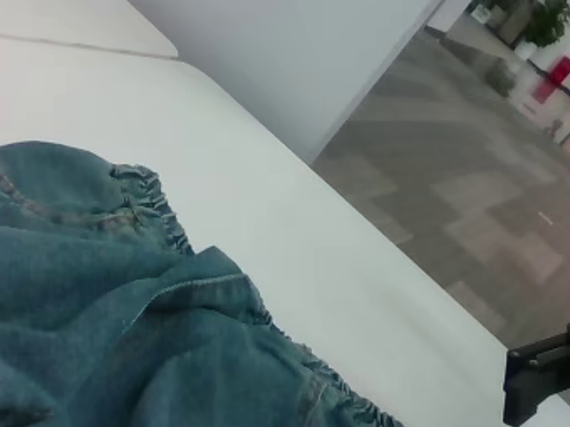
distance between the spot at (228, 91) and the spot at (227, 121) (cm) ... 10.8
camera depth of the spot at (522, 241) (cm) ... 413.1
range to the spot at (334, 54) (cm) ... 91.8
